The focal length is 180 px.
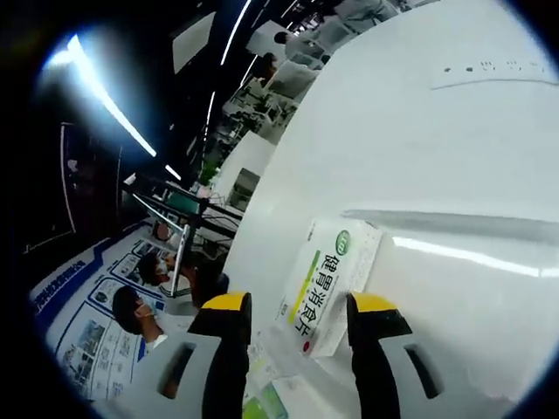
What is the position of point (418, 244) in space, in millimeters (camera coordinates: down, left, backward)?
(25, -94, -122)

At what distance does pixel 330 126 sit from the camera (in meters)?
0.326

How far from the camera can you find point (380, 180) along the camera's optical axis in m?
0.181

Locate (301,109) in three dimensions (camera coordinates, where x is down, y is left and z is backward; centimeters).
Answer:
(-34.5, -1.2, -54.8)

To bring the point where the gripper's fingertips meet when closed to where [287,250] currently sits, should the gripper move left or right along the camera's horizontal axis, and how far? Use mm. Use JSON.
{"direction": "left", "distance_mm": 27}

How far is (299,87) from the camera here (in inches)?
51.05

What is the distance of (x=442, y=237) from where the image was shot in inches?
4.20

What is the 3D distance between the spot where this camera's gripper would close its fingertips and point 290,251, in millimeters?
138

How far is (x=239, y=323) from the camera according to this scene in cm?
7.1

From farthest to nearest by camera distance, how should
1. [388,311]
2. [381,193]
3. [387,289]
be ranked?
[381,193], [387,289], [388,311]

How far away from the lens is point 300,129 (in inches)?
18.33

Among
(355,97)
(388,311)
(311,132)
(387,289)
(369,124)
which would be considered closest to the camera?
(388,311)

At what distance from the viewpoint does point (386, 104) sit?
8.42 inches

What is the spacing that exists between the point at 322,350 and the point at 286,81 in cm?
162.5

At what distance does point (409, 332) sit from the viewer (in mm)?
61

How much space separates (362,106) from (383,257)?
9.89 inches

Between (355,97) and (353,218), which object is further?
(355,97)

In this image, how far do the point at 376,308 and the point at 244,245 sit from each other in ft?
1.300

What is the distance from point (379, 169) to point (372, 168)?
1.1 cm

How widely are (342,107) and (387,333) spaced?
0.369m

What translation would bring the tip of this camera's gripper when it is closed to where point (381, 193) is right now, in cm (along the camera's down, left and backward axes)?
(-7.5, -7.3, -4.6)

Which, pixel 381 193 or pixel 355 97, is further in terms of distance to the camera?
pixel 355 97

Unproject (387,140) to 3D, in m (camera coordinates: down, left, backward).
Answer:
(-0.086, -0.107, -0.191)

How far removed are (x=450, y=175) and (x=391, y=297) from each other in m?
0.112

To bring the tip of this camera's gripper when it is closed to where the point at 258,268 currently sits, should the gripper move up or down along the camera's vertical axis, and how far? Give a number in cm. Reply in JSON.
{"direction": "down", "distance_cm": 4.7}

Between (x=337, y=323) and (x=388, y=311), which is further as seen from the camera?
(x=337, y=323)

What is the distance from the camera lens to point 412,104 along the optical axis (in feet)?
0.563
